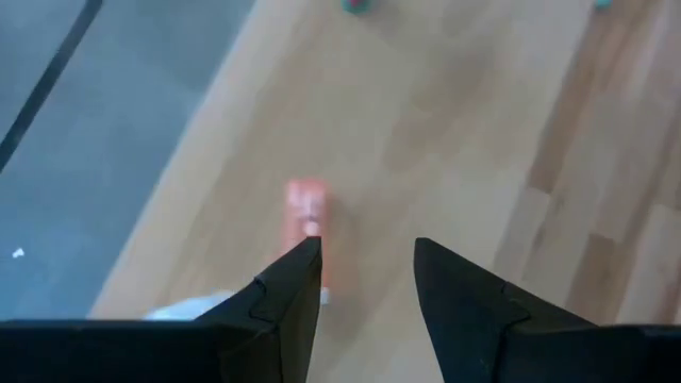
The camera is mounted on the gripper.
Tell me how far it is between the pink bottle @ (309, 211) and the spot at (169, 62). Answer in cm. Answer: About 139.9 cm.
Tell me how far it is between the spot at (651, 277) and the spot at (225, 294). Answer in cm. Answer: About 36.5 cm.
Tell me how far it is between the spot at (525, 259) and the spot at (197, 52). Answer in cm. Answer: About 137.6 cm.
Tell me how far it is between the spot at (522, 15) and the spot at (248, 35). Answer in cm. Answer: About 16.9 cm.
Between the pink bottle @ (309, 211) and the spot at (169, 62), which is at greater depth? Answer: The spot at (169, 62).
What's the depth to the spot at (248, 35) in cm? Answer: About 21.8 cm.
